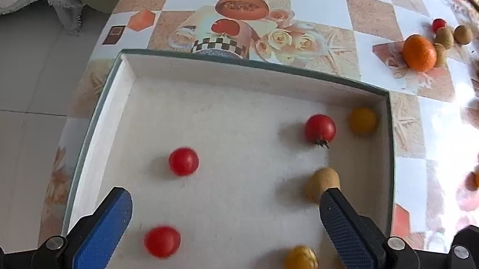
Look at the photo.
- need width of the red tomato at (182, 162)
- Maybe 20 millimeters.
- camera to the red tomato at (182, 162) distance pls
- That's 164 millimeters.
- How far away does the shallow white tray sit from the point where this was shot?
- Looks like 164 millimeters.
